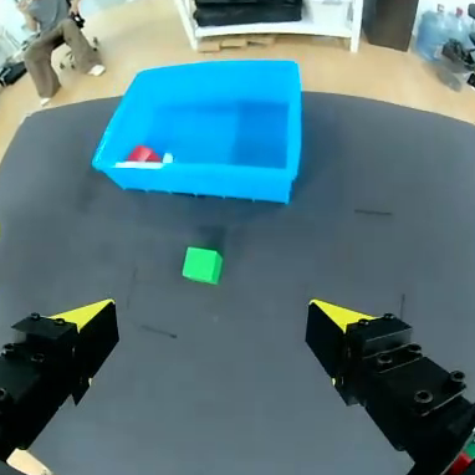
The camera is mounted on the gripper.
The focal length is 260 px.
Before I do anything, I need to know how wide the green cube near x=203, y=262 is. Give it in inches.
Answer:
1.4
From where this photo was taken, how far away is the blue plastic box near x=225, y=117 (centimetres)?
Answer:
35.0
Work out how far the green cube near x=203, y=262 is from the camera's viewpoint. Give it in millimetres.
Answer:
252
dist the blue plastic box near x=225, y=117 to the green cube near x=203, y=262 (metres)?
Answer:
0.208
